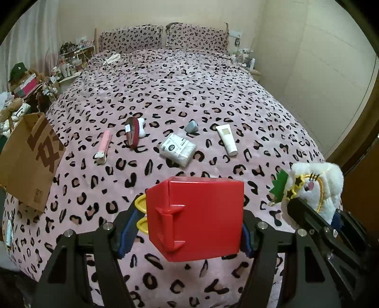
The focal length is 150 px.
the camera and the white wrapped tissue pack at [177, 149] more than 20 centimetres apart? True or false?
True.
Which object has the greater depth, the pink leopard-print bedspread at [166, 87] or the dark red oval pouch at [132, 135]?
The pink leopard-print bedspread.
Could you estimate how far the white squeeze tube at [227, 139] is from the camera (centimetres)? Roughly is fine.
41 centimetres.
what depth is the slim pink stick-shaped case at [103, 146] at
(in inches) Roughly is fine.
14 inches.
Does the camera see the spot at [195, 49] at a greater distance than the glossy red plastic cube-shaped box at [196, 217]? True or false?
True.
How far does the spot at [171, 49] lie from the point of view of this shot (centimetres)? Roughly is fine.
118 centimetres.
